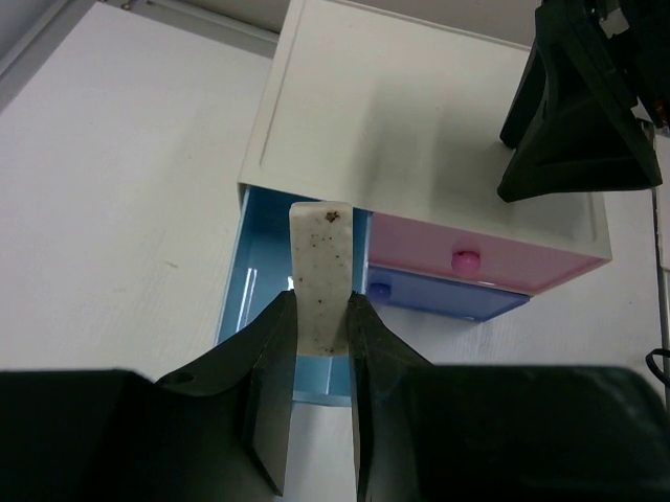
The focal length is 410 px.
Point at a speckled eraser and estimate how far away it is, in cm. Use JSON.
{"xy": [321, 230], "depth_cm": 13.2}
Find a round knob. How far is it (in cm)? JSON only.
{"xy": [466, 261], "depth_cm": 27.1}
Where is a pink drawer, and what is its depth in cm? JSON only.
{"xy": [422, 248], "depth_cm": 27.1}
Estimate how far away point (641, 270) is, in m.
0.448
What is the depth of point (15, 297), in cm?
33.1
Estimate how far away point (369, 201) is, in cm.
23.8
